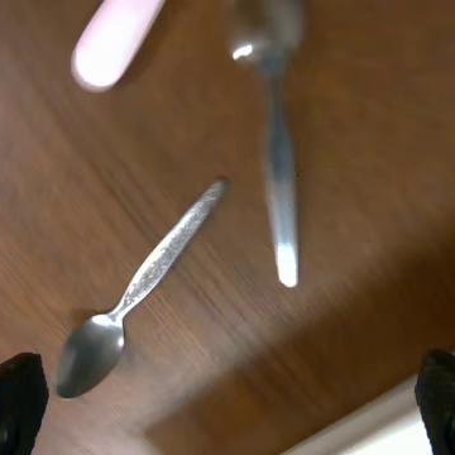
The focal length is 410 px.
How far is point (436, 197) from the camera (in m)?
0.192
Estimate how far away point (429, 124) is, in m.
0.183
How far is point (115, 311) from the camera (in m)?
0.212
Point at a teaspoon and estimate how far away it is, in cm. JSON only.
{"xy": [139, 291], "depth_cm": 20.8}
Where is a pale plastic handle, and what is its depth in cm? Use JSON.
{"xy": [119, 37], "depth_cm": 16.7}
